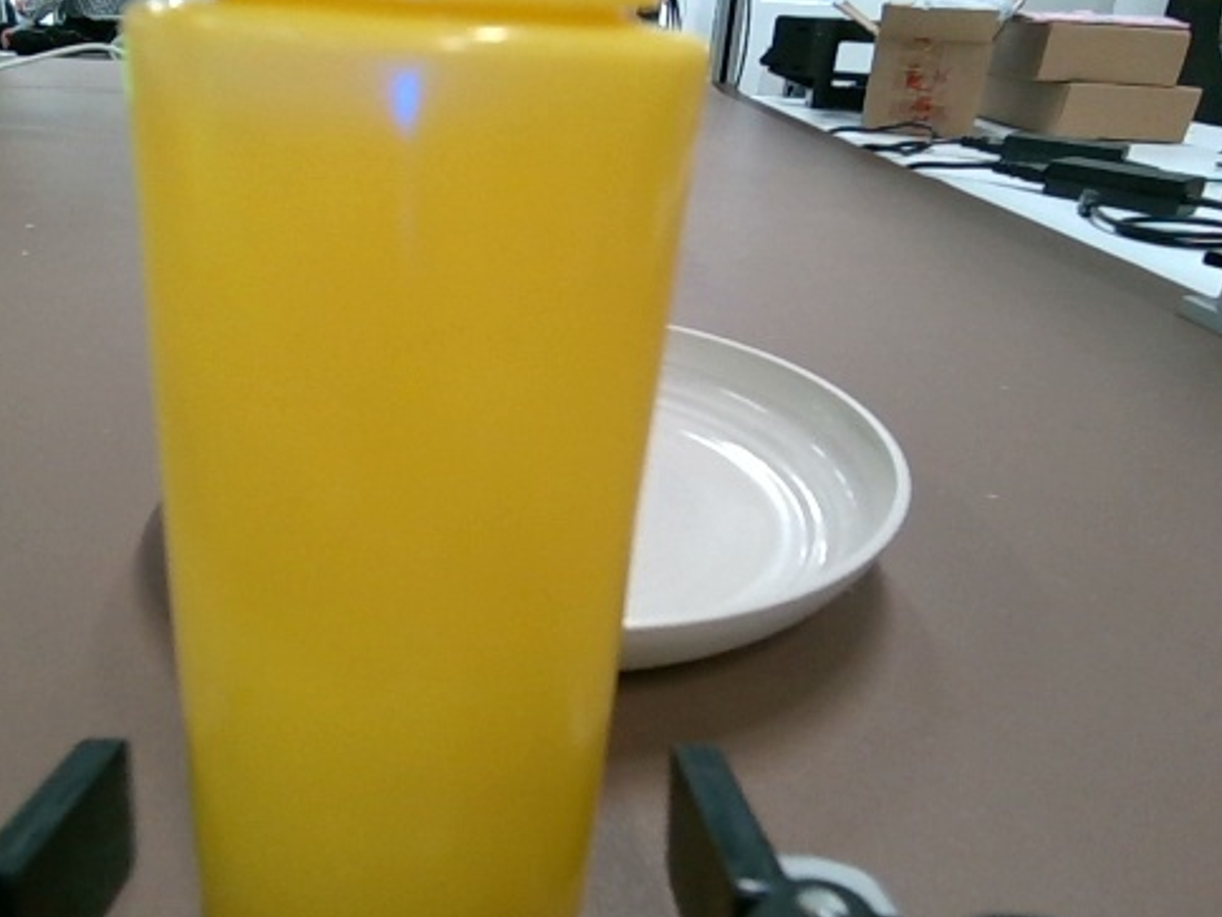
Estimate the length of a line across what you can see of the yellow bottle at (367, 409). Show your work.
Actual span ≈ 4.9 cm
Edge pixels: (157, 409), (650, 409)
Span in the image = 650 − 157 = 493 px
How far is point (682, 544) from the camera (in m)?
0.25
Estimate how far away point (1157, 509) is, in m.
0.30
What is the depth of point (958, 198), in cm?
77.6
